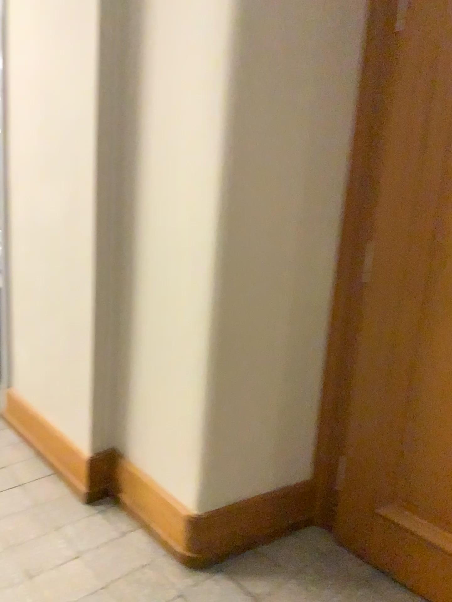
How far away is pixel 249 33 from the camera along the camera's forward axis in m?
1.69

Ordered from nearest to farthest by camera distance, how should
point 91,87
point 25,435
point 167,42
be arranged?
point 167,42
point 91,87
point 25,435

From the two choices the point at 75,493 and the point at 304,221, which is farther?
the point at 75,493

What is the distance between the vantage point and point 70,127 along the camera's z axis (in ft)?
6.94

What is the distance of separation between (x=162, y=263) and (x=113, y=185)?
47 centimetres

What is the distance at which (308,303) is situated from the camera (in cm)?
209

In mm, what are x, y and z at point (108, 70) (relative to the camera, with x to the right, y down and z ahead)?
(-480, -920, 2051)

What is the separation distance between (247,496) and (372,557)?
21.7 inches

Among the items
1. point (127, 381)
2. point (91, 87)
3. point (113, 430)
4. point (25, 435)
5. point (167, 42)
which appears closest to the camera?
point (167, 42)

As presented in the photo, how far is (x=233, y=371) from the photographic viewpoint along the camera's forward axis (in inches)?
76.7

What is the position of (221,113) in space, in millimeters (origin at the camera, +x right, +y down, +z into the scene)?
(-13, -613, 1685)

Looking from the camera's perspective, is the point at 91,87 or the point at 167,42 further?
the point at 91,87

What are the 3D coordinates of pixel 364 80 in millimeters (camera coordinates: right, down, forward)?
(533, -819, 1906)

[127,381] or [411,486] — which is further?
[127,381]

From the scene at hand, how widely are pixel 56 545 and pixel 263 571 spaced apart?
2.76 ft

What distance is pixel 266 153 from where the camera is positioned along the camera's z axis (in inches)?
71.9

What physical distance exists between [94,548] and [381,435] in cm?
124

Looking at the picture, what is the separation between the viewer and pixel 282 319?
204 centimetres

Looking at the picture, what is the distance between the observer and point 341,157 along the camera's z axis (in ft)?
6.60

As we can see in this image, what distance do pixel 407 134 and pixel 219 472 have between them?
4.83 feet

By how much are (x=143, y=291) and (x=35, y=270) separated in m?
0.80

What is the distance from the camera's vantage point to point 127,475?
2.21m

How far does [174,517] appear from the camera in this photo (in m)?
1.98
